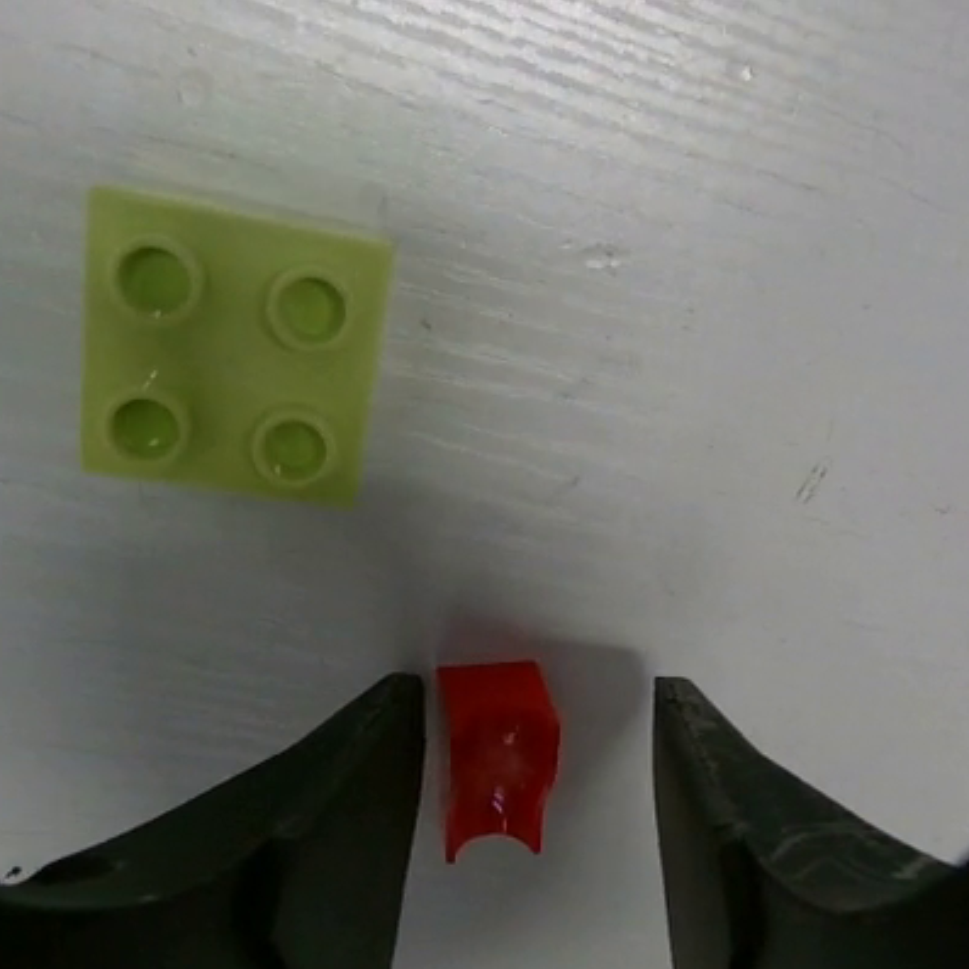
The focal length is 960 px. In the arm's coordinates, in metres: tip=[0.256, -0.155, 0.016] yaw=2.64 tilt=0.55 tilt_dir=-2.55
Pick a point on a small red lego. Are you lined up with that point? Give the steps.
Small red lego: pixel (502, 724)
Going straight down, the gripper lands at: (534, 696)
Offset right in the image: about -0.007 m
Offset up in the image: about 0.000 m
Image right, in the arm's axes = (cos(yaw), sin(yaw)) = (cos(2.64), sin(2.64)) = (-0.877, 0.481)
Image up, in the arm's axes = (-sin(yaw), cos(yaw)) = (-0.481, -0.877)
Move = offset right * image right + offset up * image up = -0.007 * (-0.877, 0.481) + 0.000 * (-0.481, -0.877) = (0.006, -0.003) m
Target = tip + move = (0.256, -0.155) + (0.006, -0.003) = (0.262, -0.158) m
Distance to move = sqrt(0.006^2 + (-0.003)^2) = 0.007 m
Lined up (within 0.02 m)? 0.007 < 0.02, so yes
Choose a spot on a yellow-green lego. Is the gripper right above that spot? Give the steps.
Yellow-green lego: pixel (232, 325)
Going straight down, the gripper lands at: (534, 696)
Offset right in the image: about -0.036 m
Offset up in the image: about 0.060 m
Image right, in the arm's axes = (cos(yaw), sin(yaw)) = (cos(2.64), sin(2.64)) = (-0.877, 0.481)
Image up, in the arm's axes = (-sin(yaw), cos(yaw)) = (-0.481, -0.877)
Move = offset right * image right + offset up * image up = -0.036 * (-0.877, 0.481) + 0.060 * (-0.481, -0.877) = (0.003, -0.070) m
Target = tip + move = (0.256, -0.155) + (0.003, -0.070) = (0.259, -0.225) m
Distance to move = sqrt(0.003^2 + (-0.070)^2) = 0.070 m
Lined up (within 0.02 m)? 0.070 >= 0.02, so no
